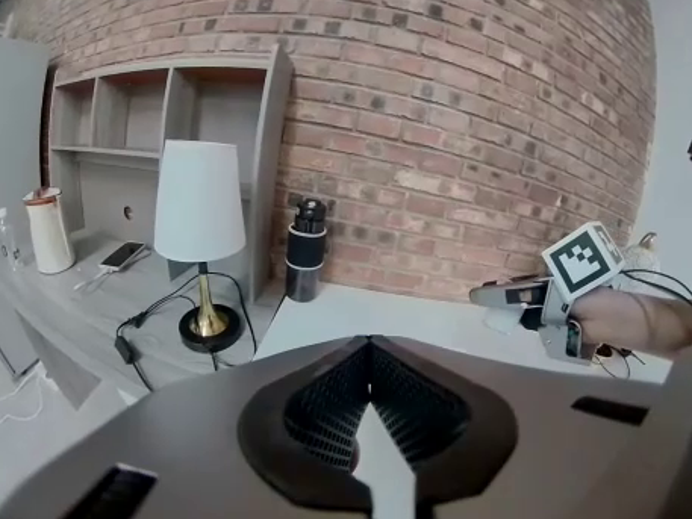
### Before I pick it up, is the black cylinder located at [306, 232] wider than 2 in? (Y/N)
Y

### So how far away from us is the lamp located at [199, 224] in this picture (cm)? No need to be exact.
29 cm

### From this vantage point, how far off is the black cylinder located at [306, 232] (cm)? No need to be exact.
50 cm

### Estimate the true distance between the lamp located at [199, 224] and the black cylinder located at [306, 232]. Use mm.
237 mm

